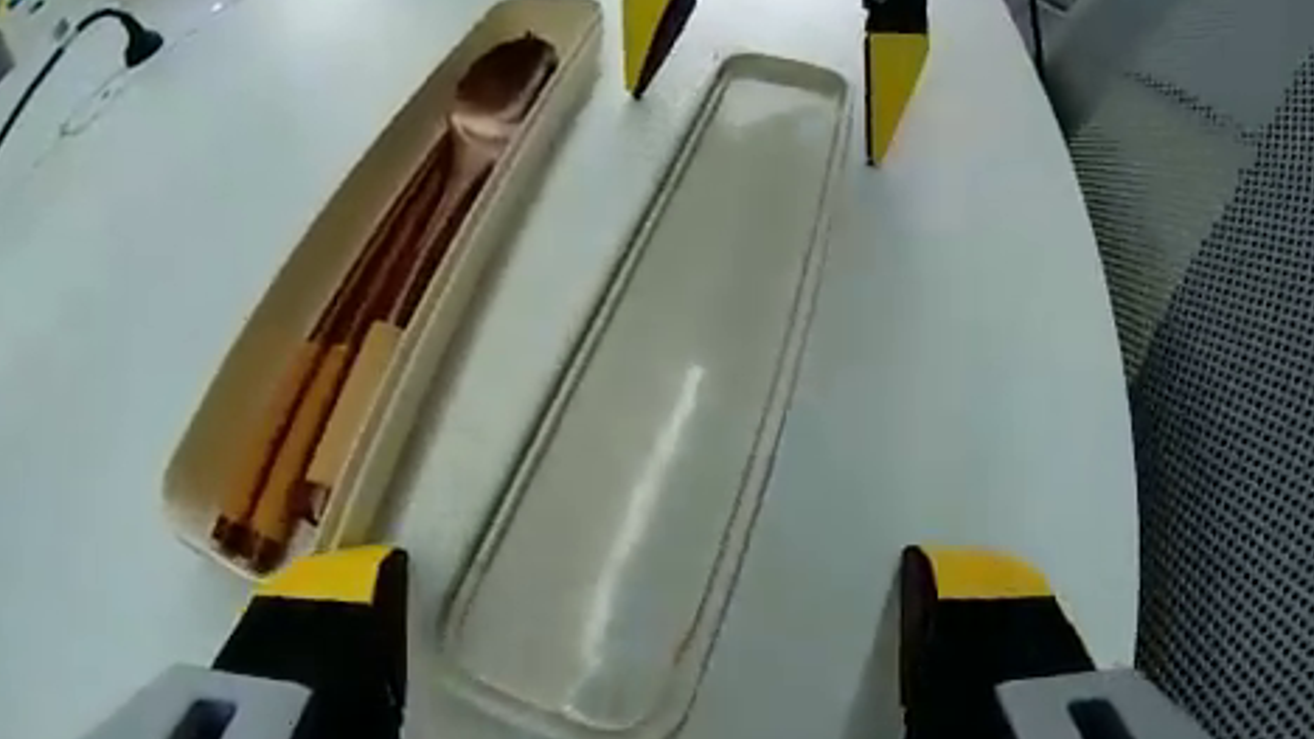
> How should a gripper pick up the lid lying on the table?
Grip it gently by its two long edges and lift it evenly so that it doesn't bend or slip.
> Based on this photo, what's the distance between the long translucent plastic lid at 655,403 and the brown wooden spoon at 487,108 (cm)? Roughly is fine. Answer in a sentence.
It's about 12 centimeters.
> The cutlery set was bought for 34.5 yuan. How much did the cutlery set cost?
The cutlery set cost 34.5 yuan.
> Any idea how wide the long translucent plastic lid at 655,403 is (cm)? Roughly is fine. Tell me briefly.
Close to 5 centimeters.
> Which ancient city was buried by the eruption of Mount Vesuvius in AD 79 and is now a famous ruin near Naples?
Pompeii was buried by the eruption of Mount Vesuvius in AD 79.
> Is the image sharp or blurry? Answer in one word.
Blurry
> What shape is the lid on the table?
It is a long, narrow rectangle with rounded corners.
